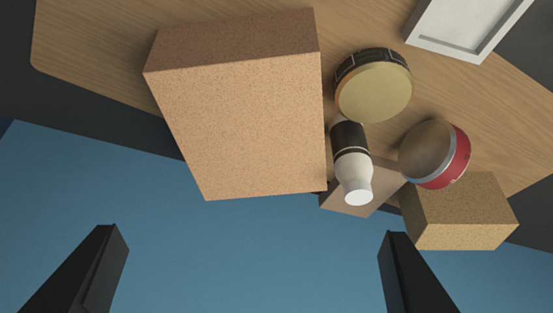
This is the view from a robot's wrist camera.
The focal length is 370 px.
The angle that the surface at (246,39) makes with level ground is 90°.
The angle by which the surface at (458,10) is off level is 0°.
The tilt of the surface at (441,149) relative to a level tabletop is 90°.
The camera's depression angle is 41°.
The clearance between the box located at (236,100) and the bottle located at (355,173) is 1 centimetre.
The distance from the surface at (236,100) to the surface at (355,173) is 15 centimetres.
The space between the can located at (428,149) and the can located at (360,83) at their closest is 6 centimetres.
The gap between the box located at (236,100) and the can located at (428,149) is 10 centimetres.
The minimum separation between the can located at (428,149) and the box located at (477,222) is 5 centimetres.
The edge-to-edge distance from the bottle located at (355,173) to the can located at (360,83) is 1 centimetre.
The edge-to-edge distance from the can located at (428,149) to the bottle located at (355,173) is 5 centimetres.
